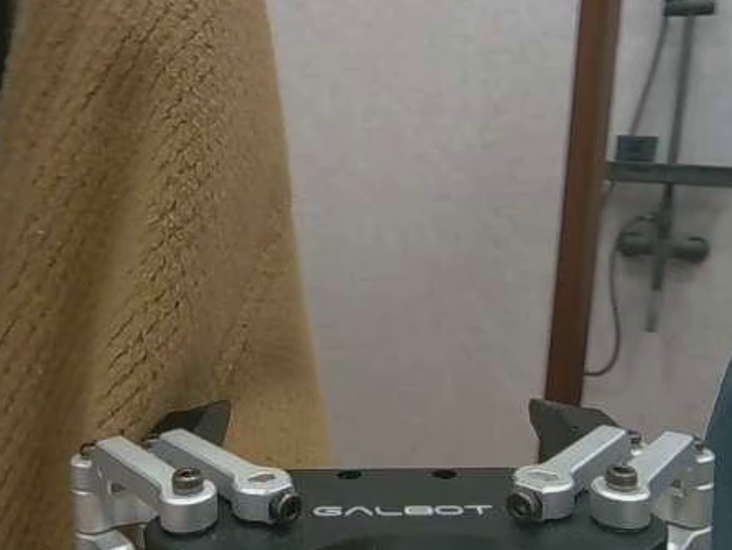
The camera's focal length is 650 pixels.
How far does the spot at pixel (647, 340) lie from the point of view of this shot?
roughly 156.7 centimetres
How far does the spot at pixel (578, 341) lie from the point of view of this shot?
roughly 90.1 centimetres
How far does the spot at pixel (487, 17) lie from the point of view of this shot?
roughly 162.0 centimetres
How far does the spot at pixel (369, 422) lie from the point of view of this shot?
roughly 184.1 centimetres
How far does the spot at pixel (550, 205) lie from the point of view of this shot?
roughly 153.0 centimetres
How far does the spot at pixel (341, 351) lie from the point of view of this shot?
roughly 185.1 centimetres
